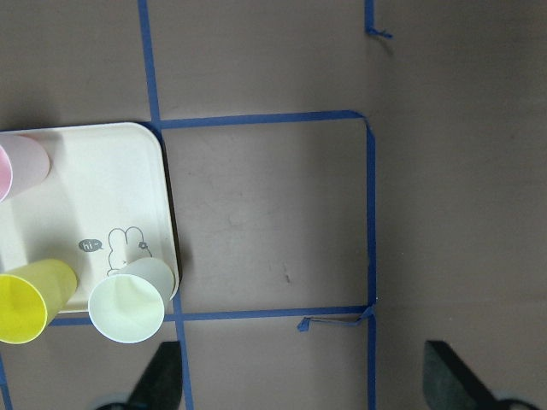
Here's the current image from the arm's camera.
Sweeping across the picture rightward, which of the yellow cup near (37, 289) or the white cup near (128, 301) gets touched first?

the yellow cup

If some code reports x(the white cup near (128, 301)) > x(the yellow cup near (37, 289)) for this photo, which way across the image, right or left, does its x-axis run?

right

